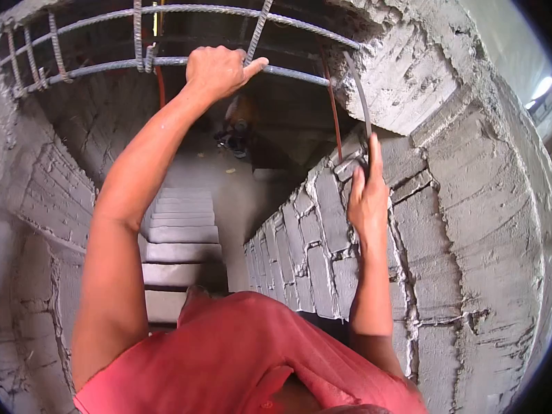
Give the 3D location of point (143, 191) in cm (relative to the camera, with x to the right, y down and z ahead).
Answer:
(-17.6, -2.1, 24.2)

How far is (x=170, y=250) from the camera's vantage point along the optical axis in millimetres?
1608

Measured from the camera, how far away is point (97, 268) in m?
0.169

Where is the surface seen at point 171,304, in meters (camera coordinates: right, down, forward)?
(-0.651, 0.632, 1.126)

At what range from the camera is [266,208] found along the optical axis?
3.303m

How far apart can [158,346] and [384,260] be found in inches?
14.42

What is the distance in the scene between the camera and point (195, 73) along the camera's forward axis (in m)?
0.266

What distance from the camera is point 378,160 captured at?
0.312 metres

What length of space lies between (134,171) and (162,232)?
1835mm

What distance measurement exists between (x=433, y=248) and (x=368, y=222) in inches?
13.56

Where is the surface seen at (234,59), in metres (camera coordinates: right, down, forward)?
(-0.061, -0.236, 0.273)

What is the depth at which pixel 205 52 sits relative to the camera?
25.8 centimetres

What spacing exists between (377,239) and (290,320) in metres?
0.206

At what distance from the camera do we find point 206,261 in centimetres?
157.6

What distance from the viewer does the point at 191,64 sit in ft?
0.863

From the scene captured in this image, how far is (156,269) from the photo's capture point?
4.144 feet

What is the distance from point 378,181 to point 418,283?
43.5 cm
